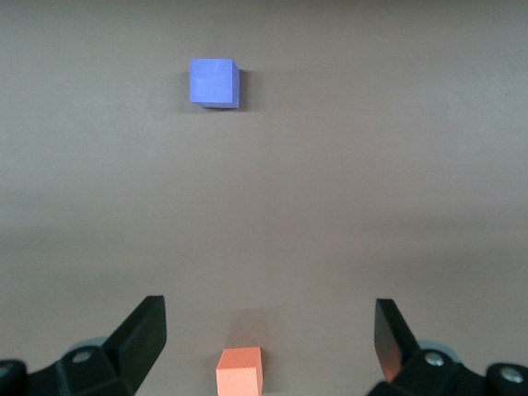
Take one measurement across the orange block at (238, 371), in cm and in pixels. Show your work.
Real size ~ 6.6 cm
Edges: (217, 371), (261, 371)
Size in pixels = 261 - 217 = 44 px
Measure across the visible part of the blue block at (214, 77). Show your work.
Real size ~ 6.6 cm
Edges: (214, 58), (214, 107)
Size in pixels = 107 - 58 = 49 px
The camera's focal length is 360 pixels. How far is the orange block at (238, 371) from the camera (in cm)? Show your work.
Distance = focal length * real size / size in pixels = 360 * 6.6 / 44 = 54.0 cm
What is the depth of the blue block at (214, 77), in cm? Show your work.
Distance = focal length * real size / size in pixels = 360 * 6.6 / 49 = 48.5 cm
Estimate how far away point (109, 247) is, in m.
0.567
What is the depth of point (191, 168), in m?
0.558
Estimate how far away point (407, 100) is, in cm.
55.3
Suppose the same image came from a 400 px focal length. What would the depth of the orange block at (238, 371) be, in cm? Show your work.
Distance = focal length * real size / size in pixels = 400 * 6.6 / 44 = 60.0 cm
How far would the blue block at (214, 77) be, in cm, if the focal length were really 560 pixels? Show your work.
Distance = focal length * real size / size in pixels = 560 * 6.6 / 49 = 75.4 cm
